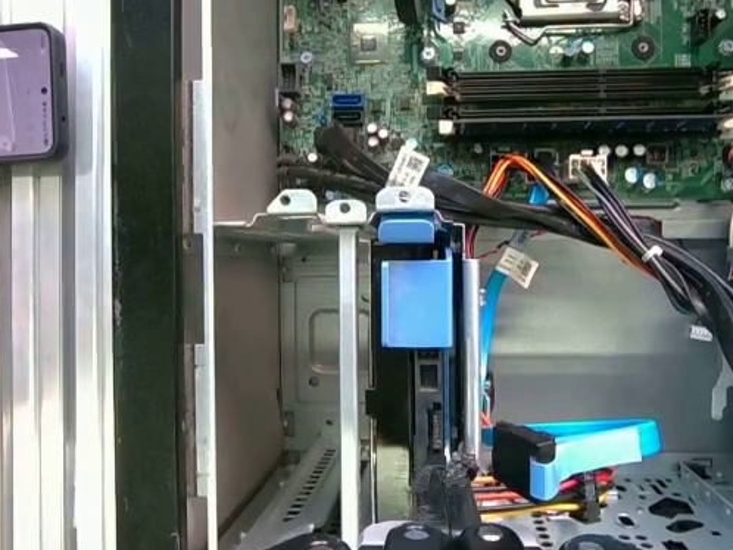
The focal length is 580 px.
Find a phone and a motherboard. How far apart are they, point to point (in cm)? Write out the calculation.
Phone: at (2, 74), depth: about 33.2 cm
Motherboard: at (564, 37), depth: about 30.9 cm
Difference in the image plane: about 31.8 cm
Depth difference = 33.2 - 30.9 = 2.3 cm
Straight-line distance = sqrt(difference in the image plane^2 + depth difference^2) = sqrt(31.8^2 + 2.3^2) = 31.9 cm
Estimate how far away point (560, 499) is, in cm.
17.7
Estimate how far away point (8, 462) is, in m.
0.349
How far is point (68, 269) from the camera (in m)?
0.345
